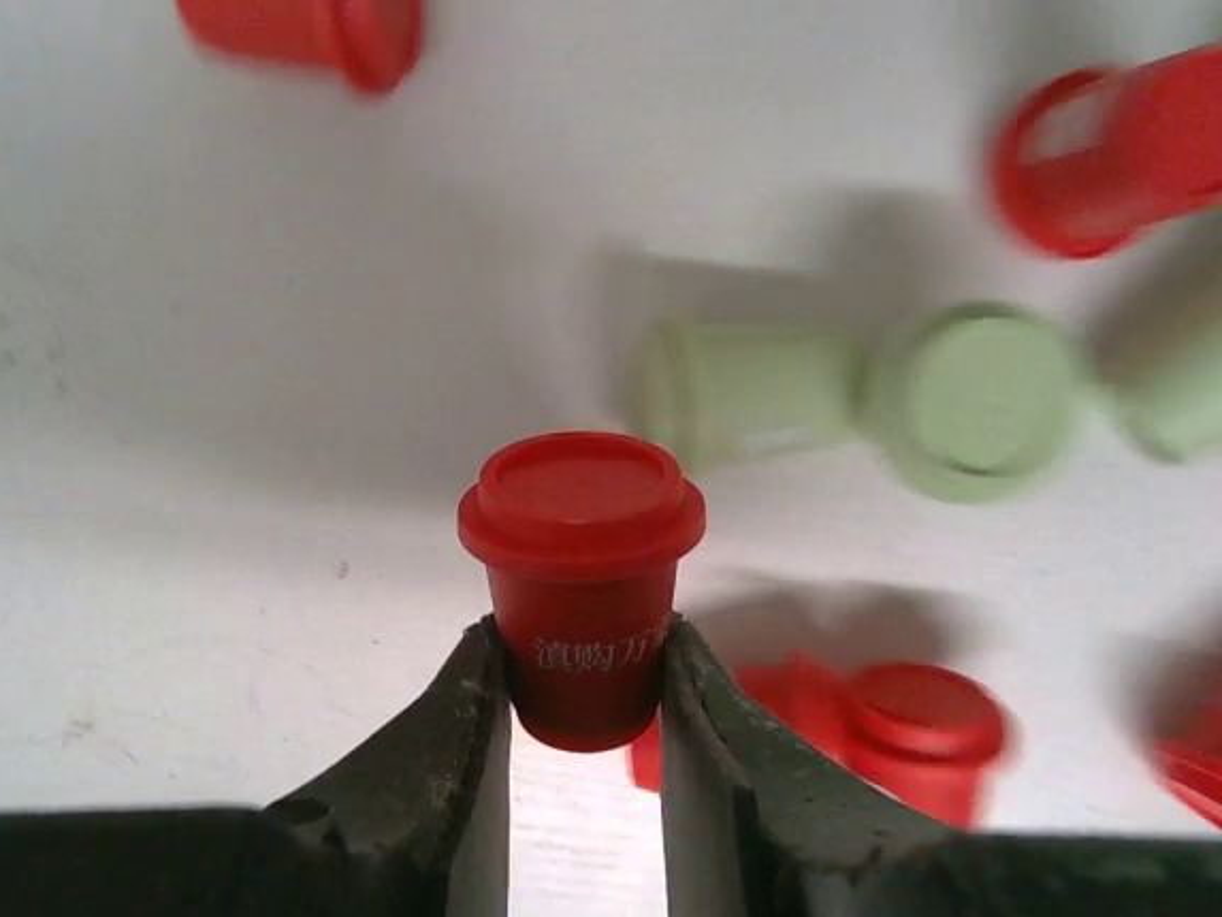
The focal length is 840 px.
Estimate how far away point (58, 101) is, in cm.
18.6
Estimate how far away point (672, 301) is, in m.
0.182
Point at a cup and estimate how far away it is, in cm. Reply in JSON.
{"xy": [579, 523], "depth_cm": 10.4}
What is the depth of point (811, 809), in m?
0.072
